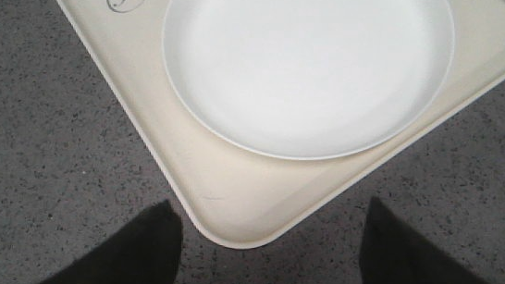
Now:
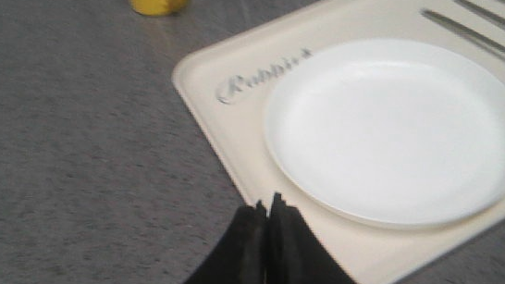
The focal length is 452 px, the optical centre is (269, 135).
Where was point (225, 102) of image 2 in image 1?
[117, 10]
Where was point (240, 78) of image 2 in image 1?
out of view
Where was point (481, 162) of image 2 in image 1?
[403, 72]
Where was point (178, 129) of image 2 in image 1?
[61, 49]
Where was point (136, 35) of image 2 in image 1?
out of view
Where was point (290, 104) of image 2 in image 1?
[192, 11]
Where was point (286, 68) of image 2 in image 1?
out of view
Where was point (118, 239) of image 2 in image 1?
[4, 193]
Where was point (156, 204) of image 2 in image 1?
[43, 149]
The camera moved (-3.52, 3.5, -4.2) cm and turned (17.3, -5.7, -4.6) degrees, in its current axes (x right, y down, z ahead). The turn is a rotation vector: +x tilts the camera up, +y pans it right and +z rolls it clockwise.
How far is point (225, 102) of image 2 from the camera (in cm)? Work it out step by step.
Match in image 1: (117, 10)
Lens distortion: small
Corrected for the turn = (117, 10) rotated by (-17.3, 5.7, 4.6) degrees = (175, 142)
Shift in x = 175 - 225 = -50 px
Pixels from centre = 175 - 269 = -94 px
Depth = (focal length × move right - pixels from centre × move ahead) / shift = (452 × (-3.52) - (-94) × (-4.2)) / (-50) = (-1591.04 - 394.8) / (-50) = -1985.84 / (-50) = 39.7 cm
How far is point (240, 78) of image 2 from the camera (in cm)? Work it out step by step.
Match in image 1: out of view, so can't triangulate
Estimated depth ≈ 41.2 cm
